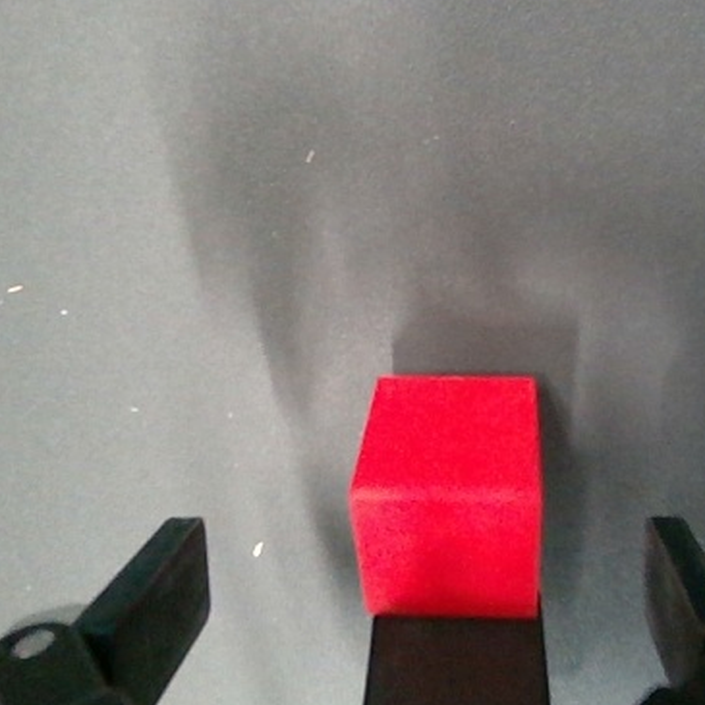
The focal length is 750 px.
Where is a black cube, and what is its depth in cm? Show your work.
Position in the image: (456, 682)
Edge pixels: (367, 678), (547, 678)
Size in pixels = 547 - 367 = 180 px
Physical size: about 3.3 cm
Depth = focal length * physical size / size in pixels = 750 * 3.3 / 180 = 13.8 cm
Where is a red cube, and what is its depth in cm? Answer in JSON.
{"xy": [447, 491], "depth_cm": 13.3}
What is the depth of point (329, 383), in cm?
17.6
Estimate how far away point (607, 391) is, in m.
0.171
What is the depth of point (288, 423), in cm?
18.1
